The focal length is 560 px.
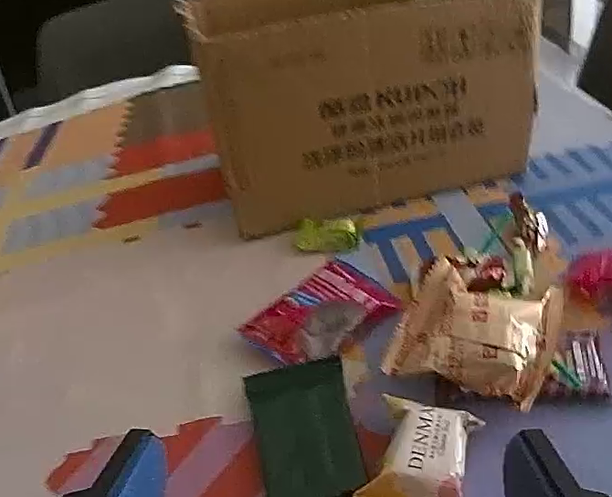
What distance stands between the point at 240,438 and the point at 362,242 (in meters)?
0.166

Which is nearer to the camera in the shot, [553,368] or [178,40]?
[553,368]

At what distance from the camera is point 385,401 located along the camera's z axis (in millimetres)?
273

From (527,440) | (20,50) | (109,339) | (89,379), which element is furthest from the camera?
(20,50)

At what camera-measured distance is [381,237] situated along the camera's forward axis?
0.384 metres

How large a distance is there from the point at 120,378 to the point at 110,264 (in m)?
0.120

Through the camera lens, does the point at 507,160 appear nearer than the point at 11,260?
Yes

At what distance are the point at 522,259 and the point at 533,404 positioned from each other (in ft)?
0.318

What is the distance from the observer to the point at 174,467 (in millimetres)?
261

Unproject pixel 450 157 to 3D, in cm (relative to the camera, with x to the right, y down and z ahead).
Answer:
(10.4, -6.7, 39.4)

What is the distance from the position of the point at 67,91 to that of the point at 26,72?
2.908 metres

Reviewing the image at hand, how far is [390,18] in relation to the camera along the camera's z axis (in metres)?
0.320

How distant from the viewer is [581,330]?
0.950 feet

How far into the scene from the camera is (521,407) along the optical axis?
0.235 meters

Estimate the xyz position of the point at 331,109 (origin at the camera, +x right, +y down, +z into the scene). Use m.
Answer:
(0.015, -0.089, 0.350)

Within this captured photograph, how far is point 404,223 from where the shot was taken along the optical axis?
1.289 feet

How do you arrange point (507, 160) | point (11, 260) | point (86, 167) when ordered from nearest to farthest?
point (507, 160) → point (11, 260) → point (86, 167)

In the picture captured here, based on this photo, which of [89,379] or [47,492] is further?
[89,379]

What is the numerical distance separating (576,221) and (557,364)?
0.148 metres

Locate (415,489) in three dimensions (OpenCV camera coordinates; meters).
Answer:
(0.044, 0.099, 0.213)

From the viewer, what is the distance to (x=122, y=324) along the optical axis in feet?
1.148

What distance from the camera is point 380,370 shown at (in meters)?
0.292

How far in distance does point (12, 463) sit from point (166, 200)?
25.9 centimetres
